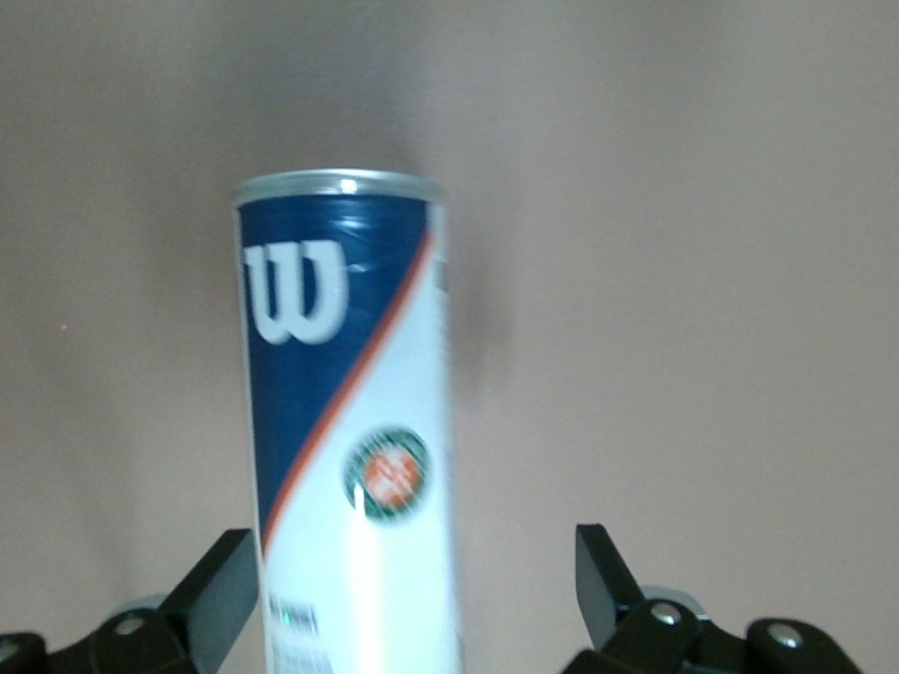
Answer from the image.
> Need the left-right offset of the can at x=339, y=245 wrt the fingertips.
Left: 1.7 centimeters
